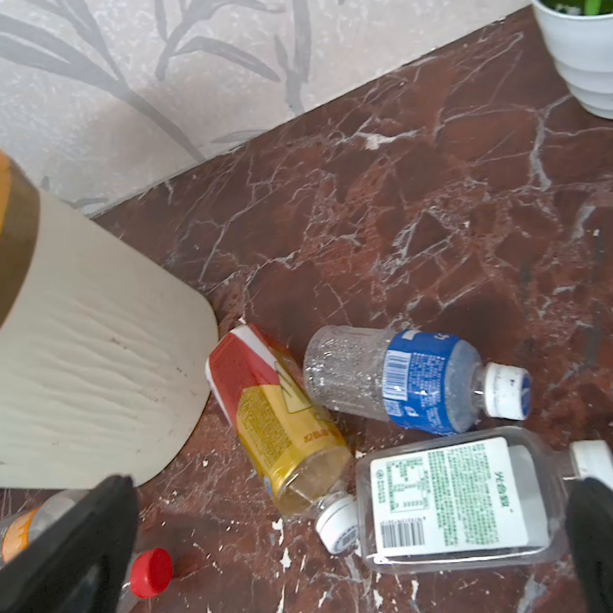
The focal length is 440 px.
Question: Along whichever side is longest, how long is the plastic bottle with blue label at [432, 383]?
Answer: around 6.4 in

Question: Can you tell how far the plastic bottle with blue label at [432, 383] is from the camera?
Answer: around 11.0 in

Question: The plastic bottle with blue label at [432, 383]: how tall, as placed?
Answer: around 2.5 in

